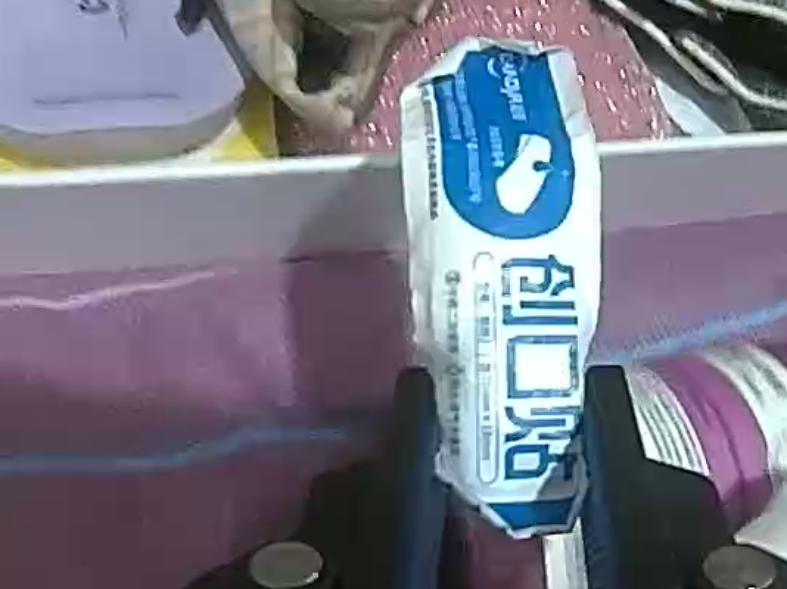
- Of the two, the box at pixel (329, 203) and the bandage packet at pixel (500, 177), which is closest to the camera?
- The bandage packet is in front.
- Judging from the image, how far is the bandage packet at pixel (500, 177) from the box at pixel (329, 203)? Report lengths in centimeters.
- About 8 centimeters apart.
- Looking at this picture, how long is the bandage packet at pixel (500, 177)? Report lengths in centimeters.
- It measures roughly 7 centimeters.
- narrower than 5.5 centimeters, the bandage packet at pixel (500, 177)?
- yes
